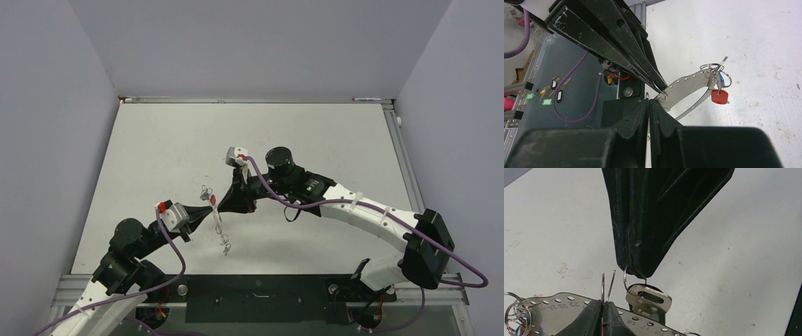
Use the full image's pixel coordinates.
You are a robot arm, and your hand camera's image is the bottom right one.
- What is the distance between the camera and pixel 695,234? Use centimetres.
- 52.3 cm
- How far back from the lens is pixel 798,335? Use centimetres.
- 37.2 cm
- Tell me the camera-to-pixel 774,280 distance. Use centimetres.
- 44.2 cm
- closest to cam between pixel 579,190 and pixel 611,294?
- Pixel 611,294
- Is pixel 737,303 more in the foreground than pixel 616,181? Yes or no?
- No
